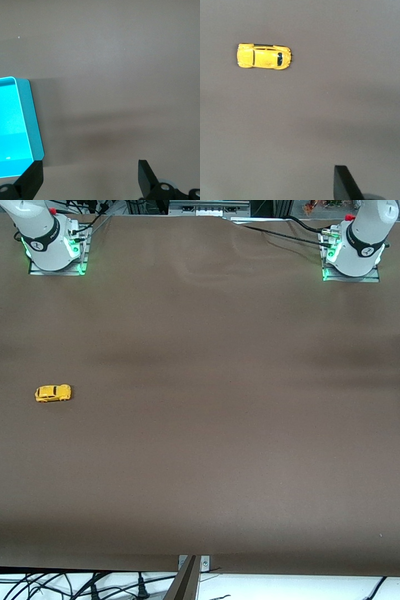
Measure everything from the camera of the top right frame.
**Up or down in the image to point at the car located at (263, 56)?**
up

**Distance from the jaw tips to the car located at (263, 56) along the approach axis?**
305 mm

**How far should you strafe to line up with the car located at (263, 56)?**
left by 18 mm

